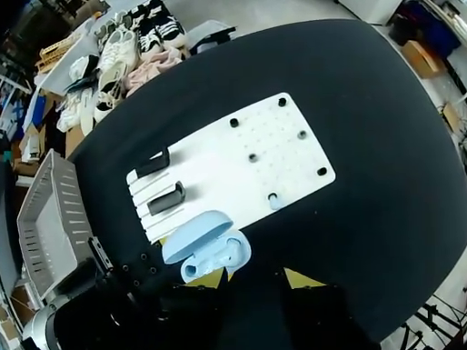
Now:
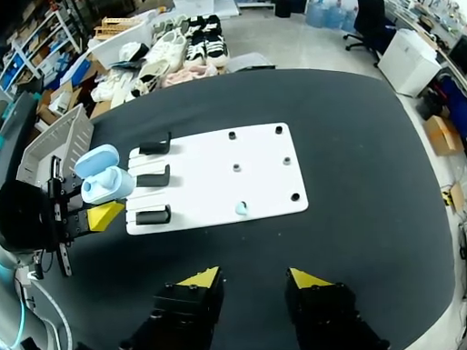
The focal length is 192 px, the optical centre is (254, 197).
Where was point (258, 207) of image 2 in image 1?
[288, 193]
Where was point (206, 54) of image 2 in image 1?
[161, 39]
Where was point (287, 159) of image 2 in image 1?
[302, 132]
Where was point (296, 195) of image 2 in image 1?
[323, 170]
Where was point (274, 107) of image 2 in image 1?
[266, 78]
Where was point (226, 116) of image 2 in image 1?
[219, 103]
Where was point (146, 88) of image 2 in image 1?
[112, 97]
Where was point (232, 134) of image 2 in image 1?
[233, 121]
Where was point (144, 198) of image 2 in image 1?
[162, 223]
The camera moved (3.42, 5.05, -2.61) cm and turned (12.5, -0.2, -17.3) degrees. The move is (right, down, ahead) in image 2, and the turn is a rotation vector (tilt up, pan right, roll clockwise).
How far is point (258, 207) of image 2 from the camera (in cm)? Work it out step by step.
Match in image 1: (288, 193)
Lens distortion: small
With the camera's turn undone = (288, 193) rotated by (-12.5, 0.2, 17.3) degrees = (283, 246)
Parallax in y = 246 - 207 = 39 px
Pixels from centre = 246 - 197 = 49 px
Depth = (focal length * move down - pixels from centre * move ahead) / parallax = (192 * 5.05 - 49 * (-2.61)) / 39 = (969.6 - (-127.89)) / 39 = 1097.49 / 39 = 28.1 cm
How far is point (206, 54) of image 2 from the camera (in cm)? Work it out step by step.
Match in image 1: (161, 39)
Lens distortion: too large to triangulate
Depth: about 65.7 cm
